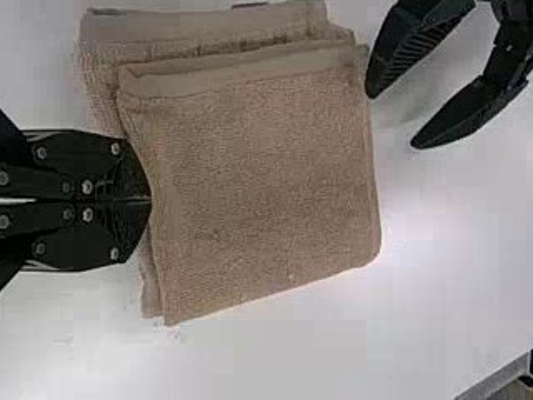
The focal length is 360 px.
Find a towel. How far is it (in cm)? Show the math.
Position in the image: (245, 122)
Endpoints: (238, 53), (269, 294)
Span in the image = √((269 − 238)² + (294 − 53)²) = 243 px
Real span ≈ 16.9 cm
Distance from the camera = focal length × real span / span in the image = 360 × 16.9 / 243 = 25.0 cm
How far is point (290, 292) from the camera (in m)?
0.335
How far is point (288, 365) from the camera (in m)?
0.361
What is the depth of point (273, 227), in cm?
26.1
